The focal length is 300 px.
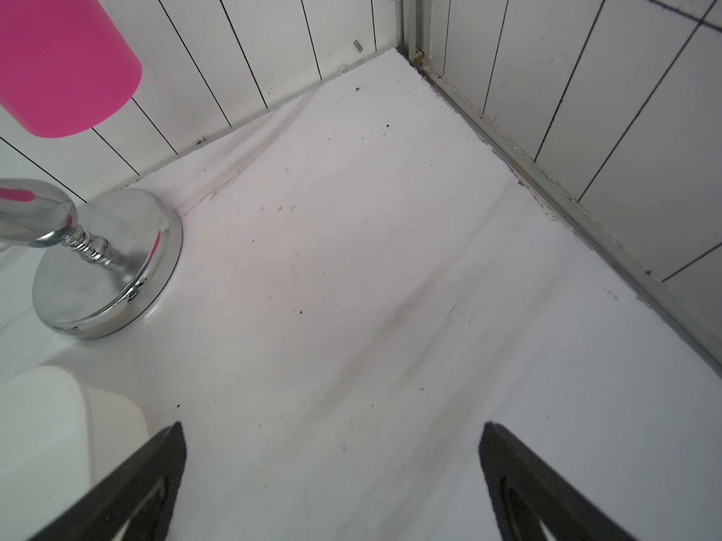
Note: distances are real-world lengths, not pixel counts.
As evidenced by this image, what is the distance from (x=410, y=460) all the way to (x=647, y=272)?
196 mm

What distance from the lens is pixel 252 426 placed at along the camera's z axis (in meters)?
0.199

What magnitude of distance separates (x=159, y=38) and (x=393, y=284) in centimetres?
32.9

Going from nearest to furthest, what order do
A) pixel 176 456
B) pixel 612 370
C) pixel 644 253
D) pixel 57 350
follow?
pixel 176 456 → pixel 612 370 → pixel 644 253 → pixel 57 350

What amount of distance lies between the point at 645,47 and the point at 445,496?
259 millimetres

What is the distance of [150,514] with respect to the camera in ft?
0.249

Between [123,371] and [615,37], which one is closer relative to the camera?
[615,37]

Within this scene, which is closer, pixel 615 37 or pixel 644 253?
pixel 615 37

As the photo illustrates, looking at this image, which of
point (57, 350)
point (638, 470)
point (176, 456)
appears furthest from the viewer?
point (57, 350)

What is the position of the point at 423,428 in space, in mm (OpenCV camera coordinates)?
(37, 90, 189)

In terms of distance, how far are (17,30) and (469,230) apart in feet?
0.951

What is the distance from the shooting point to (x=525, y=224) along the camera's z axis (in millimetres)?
246

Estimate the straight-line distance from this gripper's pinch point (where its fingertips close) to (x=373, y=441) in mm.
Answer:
106

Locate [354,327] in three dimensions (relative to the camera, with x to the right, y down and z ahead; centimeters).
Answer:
(-0.6, 3.9, 22.4)

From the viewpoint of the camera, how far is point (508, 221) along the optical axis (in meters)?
0.249

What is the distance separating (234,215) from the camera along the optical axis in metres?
0.293

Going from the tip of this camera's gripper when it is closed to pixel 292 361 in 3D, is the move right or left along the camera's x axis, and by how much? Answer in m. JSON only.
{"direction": "left", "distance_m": 0.042}

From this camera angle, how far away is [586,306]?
0.213m

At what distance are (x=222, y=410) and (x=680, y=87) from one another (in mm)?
324

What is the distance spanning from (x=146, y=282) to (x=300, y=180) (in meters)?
0.166

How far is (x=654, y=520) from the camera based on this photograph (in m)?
0.162

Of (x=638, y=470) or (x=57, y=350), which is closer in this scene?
(x=638, y=470)

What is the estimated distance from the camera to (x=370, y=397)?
7.89 inches

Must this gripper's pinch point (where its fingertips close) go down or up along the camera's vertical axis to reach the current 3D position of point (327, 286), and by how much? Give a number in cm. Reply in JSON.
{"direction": "up", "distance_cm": 3.9}

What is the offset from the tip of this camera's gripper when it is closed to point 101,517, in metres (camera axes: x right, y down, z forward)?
(-0.045, -0.002, -0.037)

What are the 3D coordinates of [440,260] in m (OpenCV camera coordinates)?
(0.059, -0.007, 0.241)

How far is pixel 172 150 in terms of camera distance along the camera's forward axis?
1.198 ft
